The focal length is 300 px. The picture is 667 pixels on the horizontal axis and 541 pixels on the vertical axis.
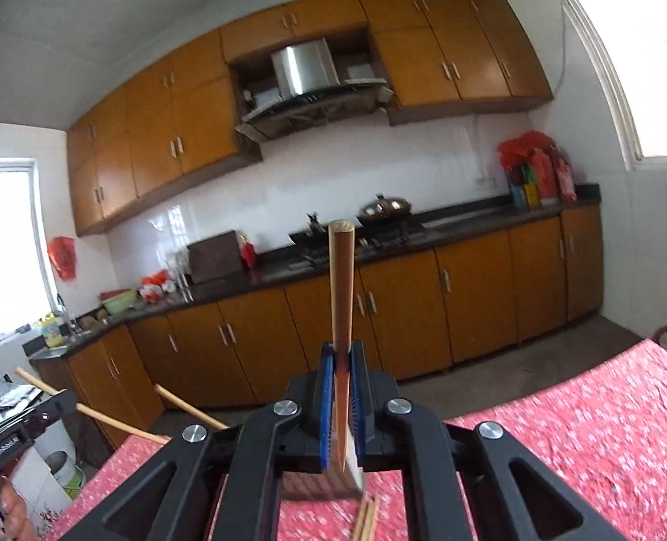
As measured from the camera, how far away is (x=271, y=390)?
1.58m

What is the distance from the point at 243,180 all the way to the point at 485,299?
1.70 m

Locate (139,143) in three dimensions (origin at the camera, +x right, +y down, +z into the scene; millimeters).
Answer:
(-1304, -859, 1537)

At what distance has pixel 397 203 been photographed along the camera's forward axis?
1.52 m

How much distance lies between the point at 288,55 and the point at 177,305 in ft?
5.34

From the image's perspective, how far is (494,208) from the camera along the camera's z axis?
1.78 meters

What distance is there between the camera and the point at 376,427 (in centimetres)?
7.1

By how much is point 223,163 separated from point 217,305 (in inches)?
33.23

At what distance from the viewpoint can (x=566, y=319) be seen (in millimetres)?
1369

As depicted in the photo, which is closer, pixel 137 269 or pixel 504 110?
pixel 504 110

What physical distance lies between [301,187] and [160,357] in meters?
1.45

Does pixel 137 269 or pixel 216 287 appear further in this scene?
pixel 137 269

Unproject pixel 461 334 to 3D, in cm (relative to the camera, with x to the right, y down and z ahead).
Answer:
(68.0, 34.0, 143.8)

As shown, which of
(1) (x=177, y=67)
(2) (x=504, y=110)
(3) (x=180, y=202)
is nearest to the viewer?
(1) (x=177, y=67)

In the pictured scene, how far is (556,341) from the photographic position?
1353 mm

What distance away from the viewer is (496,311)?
54.96 inches

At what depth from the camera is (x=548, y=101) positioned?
1.36 m
